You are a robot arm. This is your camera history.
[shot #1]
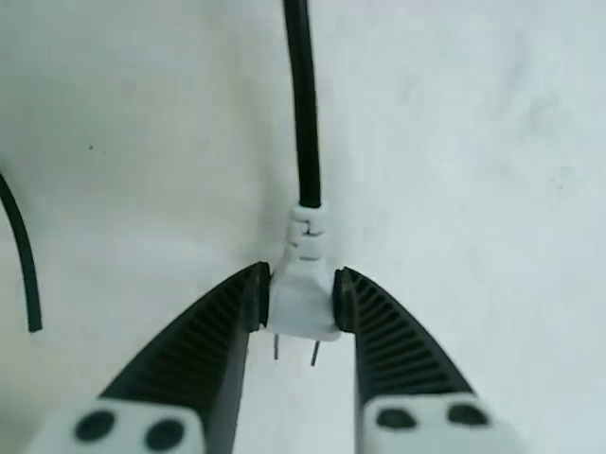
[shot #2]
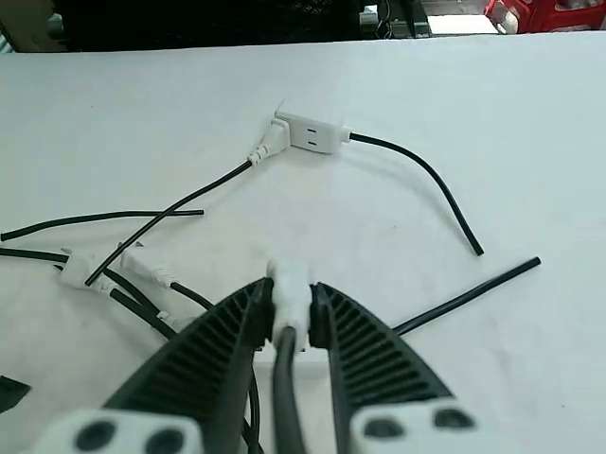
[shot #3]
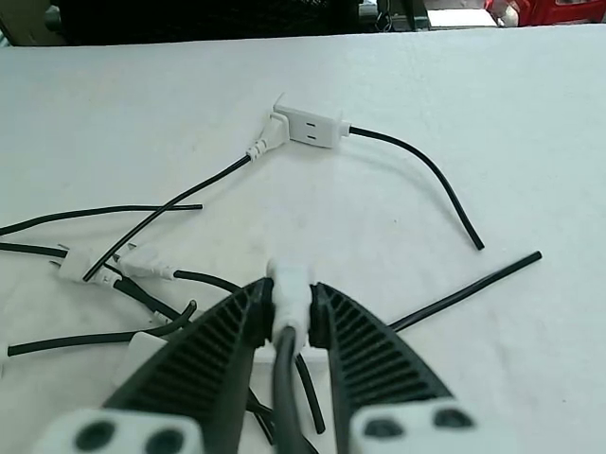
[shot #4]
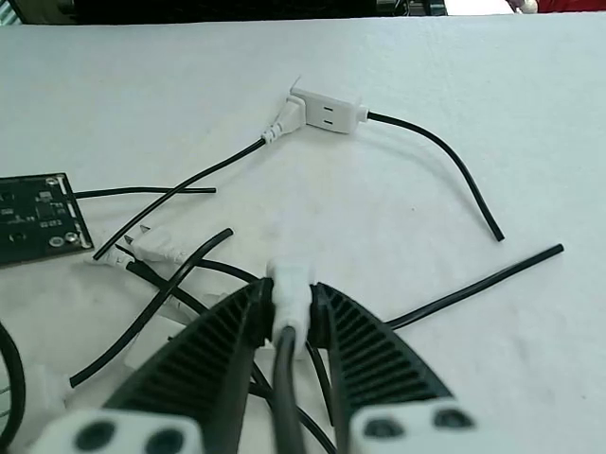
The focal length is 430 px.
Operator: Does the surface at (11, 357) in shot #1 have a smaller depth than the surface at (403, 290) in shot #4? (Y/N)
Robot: Y
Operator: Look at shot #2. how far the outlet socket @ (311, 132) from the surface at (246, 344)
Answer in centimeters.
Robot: approx. 20.8 centimetres
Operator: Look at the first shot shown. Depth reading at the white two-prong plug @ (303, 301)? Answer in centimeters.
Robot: approx. 12.6 centimetres
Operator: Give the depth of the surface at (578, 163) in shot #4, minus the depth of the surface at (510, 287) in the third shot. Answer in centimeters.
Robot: 3.8 centimetres
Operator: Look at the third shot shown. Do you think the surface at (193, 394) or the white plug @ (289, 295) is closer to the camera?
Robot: the surface at (193, 394)
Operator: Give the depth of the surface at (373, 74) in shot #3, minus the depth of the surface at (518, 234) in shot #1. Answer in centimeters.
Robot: 23.4 centimetres
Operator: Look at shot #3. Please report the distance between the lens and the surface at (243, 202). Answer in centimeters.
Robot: approx. 28.6 centimetres
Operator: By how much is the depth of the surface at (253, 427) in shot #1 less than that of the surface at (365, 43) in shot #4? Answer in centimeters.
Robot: 19.5 centimetres
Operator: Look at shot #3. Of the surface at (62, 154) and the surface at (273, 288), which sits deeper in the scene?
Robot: the surface at (62, 154)
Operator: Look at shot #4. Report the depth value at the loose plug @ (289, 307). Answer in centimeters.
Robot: approx. 12.4 centimetres
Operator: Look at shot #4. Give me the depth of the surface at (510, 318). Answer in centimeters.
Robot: approx. 23.0 centimetres
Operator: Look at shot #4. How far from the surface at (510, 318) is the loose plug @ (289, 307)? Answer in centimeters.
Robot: approx. 15.7 centimetres
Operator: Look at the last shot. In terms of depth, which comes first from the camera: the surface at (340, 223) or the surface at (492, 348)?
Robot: the surface at (492, 348)
